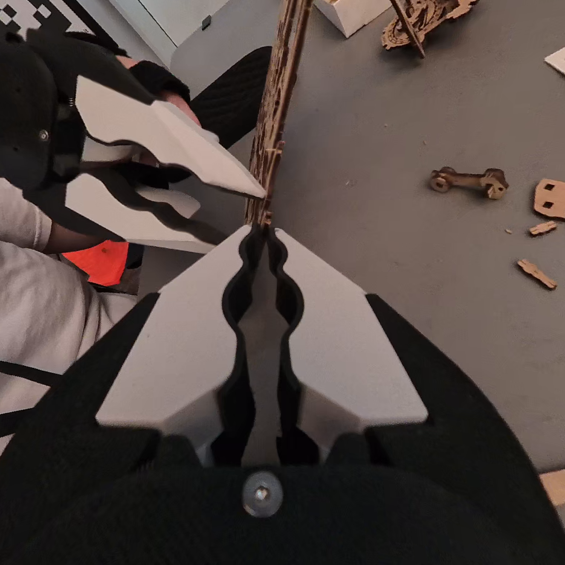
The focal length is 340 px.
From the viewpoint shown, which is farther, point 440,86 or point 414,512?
point 440,86

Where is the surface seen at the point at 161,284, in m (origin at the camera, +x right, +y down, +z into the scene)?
(-0.108, 0.000, 0.299)

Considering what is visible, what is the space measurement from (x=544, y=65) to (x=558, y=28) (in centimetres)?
3.0

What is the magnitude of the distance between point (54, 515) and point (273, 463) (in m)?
0.14

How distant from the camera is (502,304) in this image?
0.15m

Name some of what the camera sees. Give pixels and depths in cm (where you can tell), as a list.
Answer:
- grey table [494, 341]: 14.9 cm
- sheet [295, 23]
- partly built wooden model [430, 1]: 24.1 cm
- small sub-assembly [468, 183]: 17.8 cm

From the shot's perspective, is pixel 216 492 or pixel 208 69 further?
pixel 208 69

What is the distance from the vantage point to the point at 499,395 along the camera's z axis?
0.14 metres

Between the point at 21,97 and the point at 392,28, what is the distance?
0.26m

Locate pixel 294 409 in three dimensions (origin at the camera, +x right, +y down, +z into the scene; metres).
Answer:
(0.002, 0.027, 0.077)

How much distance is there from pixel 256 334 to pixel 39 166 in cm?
15.3

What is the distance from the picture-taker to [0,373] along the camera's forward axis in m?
0.24

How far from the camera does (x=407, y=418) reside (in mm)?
68

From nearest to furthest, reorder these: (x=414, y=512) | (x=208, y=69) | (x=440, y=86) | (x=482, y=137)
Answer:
(x=414, y=512)
(x=482, y=137)
(x=440, y=86)
(x=208, y=69)

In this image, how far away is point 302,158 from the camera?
271 mm

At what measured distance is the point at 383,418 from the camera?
0.222ft

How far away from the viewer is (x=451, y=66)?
0.23m

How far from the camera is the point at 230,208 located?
0.29 metres
